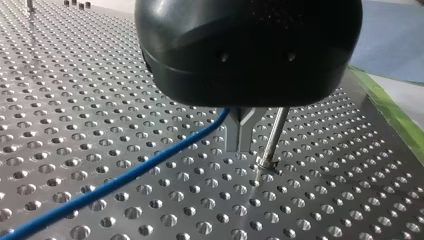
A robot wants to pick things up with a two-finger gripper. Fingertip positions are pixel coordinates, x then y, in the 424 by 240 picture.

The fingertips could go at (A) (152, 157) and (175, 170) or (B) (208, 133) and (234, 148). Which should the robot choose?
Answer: A

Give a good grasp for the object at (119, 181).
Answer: [[150, 153], [180, 174]]

